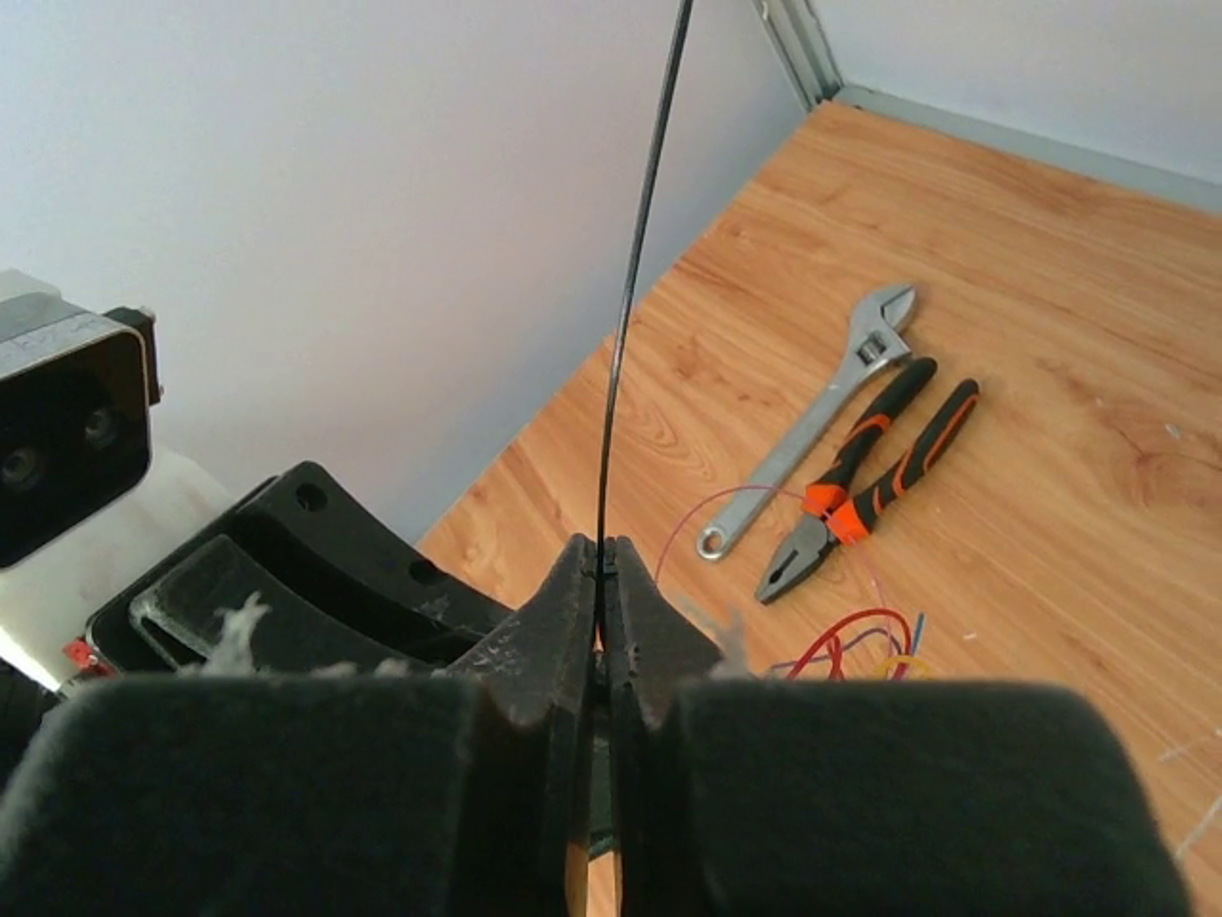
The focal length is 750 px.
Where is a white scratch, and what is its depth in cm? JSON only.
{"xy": [1190, 841], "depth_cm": 33.9}
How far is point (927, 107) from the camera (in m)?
0.632
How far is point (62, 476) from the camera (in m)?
0.146
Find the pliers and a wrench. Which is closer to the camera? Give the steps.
Pliers: at (837, 520), depth ≈ 48.5 cm
Wrench: at (881, 316), depth ≈ 54.0 cm
Depths: 48.5 < 54.0
Closer: pliers
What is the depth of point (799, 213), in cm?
65.1
